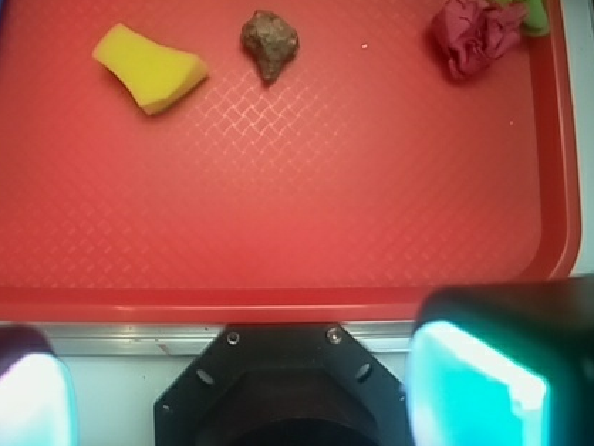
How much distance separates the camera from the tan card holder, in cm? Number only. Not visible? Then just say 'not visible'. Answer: not visible
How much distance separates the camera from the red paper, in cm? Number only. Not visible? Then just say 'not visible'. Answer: 28.5
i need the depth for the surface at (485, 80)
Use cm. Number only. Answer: 31.6
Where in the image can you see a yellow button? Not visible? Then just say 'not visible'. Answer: not visible
